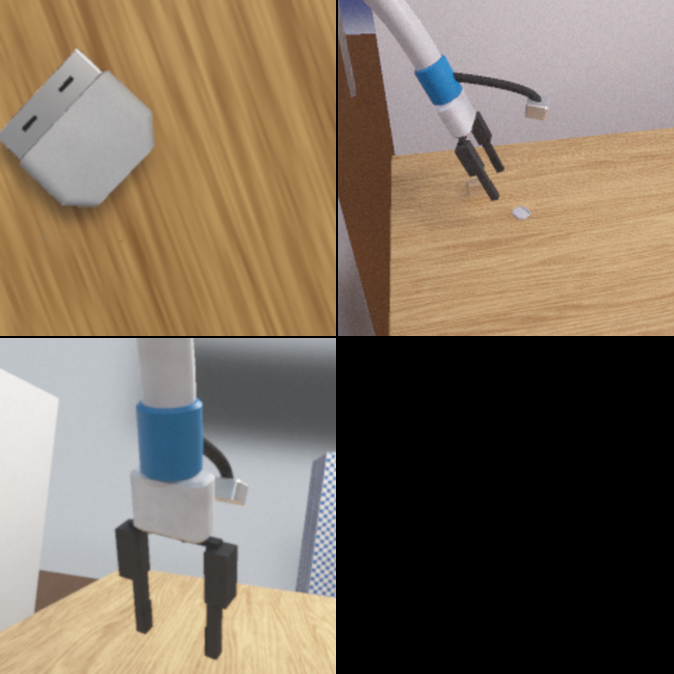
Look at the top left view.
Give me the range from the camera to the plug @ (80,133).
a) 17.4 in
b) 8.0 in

b

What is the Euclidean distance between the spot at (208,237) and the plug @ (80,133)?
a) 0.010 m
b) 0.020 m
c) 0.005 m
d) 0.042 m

d

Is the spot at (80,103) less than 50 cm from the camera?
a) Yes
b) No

a

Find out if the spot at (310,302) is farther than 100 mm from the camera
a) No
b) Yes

b

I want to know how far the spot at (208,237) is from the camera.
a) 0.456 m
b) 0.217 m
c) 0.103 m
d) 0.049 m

b

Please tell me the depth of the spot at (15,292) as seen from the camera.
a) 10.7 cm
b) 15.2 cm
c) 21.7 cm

c

